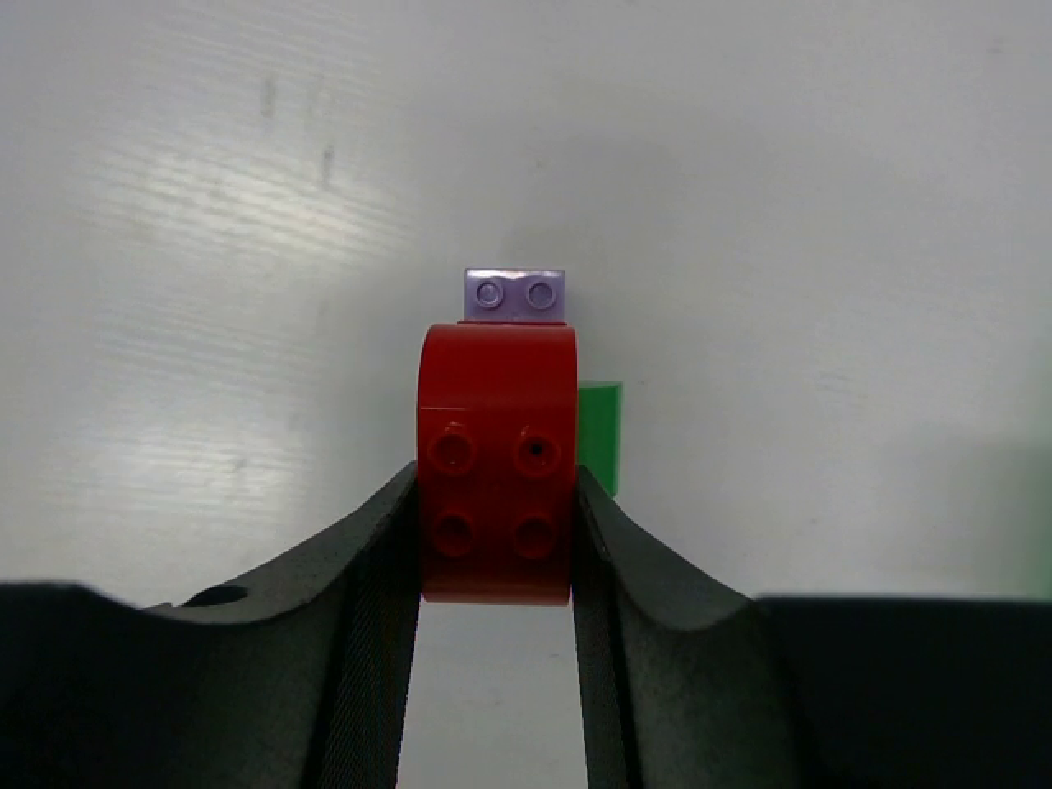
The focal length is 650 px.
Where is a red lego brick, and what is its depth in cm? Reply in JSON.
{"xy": [498, 382], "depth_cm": 12.8}
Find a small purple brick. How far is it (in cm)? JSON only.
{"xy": [498, 295], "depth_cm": 19.4}
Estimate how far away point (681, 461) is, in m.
0.291
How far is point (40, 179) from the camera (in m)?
0.216
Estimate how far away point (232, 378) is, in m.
0.242
